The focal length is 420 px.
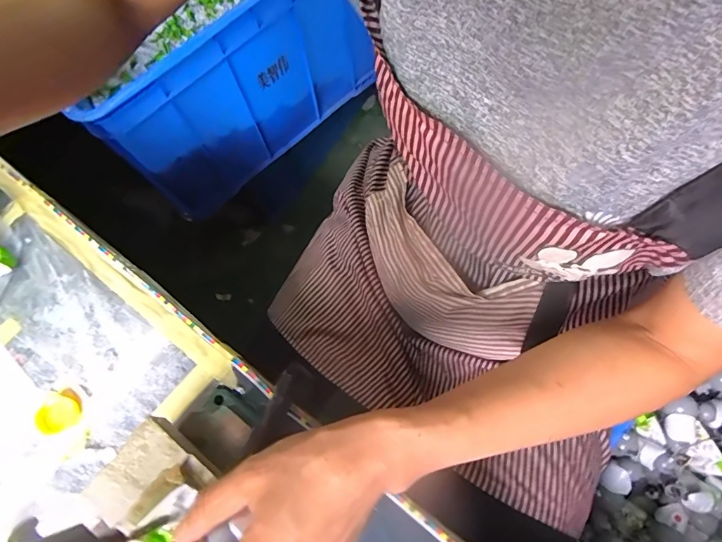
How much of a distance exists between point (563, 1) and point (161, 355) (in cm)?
34.8

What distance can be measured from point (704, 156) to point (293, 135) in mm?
839

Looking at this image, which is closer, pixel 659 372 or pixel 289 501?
pixel 289 501

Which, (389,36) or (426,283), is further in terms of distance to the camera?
(426,283)

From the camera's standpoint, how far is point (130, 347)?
0.343m

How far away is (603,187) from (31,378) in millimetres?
423

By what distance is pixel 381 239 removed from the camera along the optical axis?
454mm

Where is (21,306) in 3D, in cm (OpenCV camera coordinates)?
(-29.4, 3.1, 36.4)

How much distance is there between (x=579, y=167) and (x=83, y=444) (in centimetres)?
38.6

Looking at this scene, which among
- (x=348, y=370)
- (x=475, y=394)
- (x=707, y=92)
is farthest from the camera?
(x=348, y=370)

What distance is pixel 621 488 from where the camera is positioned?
504mm

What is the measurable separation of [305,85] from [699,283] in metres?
0.758

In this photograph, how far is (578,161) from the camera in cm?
19.3

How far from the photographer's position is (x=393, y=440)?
228 mm

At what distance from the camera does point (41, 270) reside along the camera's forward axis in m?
0.372

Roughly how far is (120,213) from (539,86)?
147.9cm

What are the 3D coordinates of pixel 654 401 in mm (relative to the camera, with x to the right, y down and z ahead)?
(193, 86, 276)

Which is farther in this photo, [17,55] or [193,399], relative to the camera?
[193,399]

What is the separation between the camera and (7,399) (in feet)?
1.119

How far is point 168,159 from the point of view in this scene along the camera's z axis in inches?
28.08

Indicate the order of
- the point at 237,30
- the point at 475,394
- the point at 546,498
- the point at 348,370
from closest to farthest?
1. the point at 475,394
2. the point at 546,498
3. the point at 348,370
4. the point at 237,30

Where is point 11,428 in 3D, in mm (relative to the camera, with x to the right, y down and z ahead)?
(-274, 124, 330)

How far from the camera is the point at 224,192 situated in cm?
88.5
